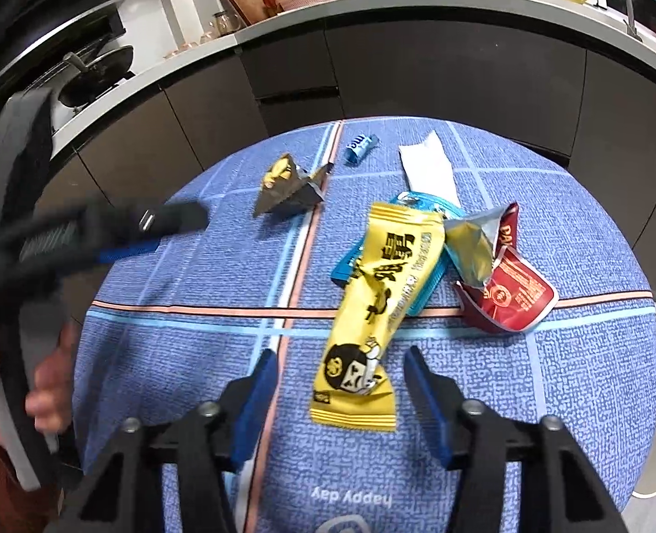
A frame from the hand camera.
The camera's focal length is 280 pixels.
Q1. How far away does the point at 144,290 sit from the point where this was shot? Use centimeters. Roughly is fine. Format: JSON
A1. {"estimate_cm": 23}

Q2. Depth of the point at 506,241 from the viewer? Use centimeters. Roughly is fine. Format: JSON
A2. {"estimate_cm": 15}

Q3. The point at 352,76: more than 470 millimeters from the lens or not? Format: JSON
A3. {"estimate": true}

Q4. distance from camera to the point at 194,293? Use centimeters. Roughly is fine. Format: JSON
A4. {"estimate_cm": 21}

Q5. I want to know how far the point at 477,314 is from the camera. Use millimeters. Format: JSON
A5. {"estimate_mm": 129}

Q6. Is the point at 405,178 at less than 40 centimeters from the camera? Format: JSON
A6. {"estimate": true}

